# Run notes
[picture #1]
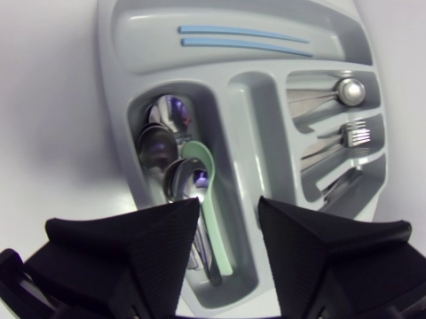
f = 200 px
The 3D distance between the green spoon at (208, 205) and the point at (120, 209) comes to 2.8 inches.
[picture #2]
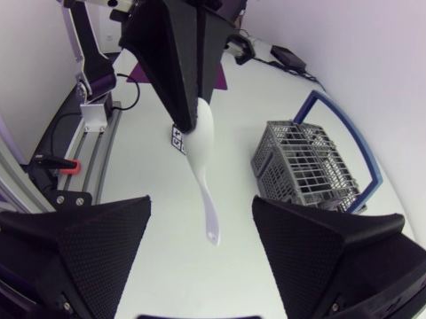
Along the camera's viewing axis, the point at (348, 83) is 28.3 inches out.
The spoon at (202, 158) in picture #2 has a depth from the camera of 4.2 inches.
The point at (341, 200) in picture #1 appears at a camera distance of 9.8 inches.
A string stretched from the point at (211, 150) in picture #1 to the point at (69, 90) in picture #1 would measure 4.7 inches.
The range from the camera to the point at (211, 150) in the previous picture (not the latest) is 5.9 inches.
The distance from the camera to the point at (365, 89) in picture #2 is 24.6 inches.
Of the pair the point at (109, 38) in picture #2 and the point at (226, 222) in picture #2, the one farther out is the point at (109, 38) in picture #2.
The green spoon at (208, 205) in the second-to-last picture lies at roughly 6.2 inches from the camera.
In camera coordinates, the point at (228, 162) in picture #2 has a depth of 17.7 inches.
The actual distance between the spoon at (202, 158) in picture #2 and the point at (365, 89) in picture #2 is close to 34.4 inches.
